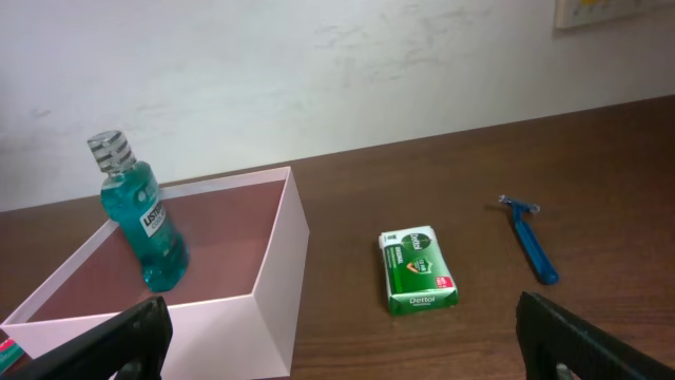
[INFO] distance, fingertips to the green Dettol soap bar: 0.21 m
[INFO] jaw tip to the blue razor distance: 0.27 m
[INFO] finger-to-bottle gap: 0.31 m
